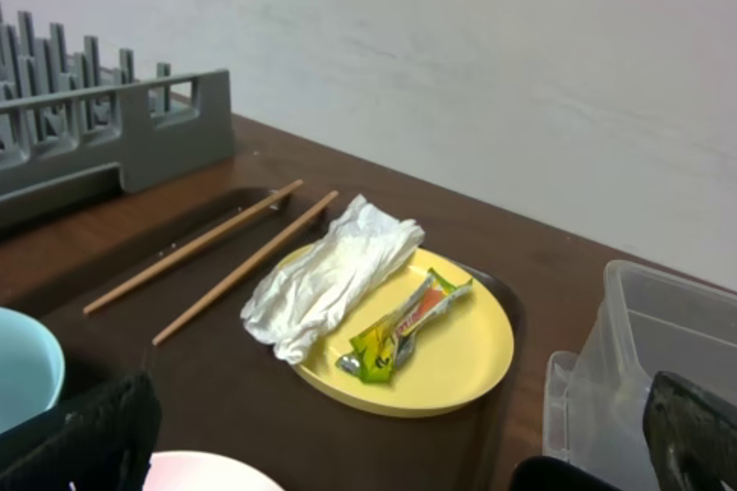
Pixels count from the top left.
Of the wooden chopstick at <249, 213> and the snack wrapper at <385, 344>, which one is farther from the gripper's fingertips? wooden chopstick
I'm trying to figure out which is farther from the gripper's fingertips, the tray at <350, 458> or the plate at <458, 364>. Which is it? plate
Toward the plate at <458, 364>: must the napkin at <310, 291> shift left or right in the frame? right
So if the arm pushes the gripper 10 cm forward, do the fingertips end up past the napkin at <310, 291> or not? No
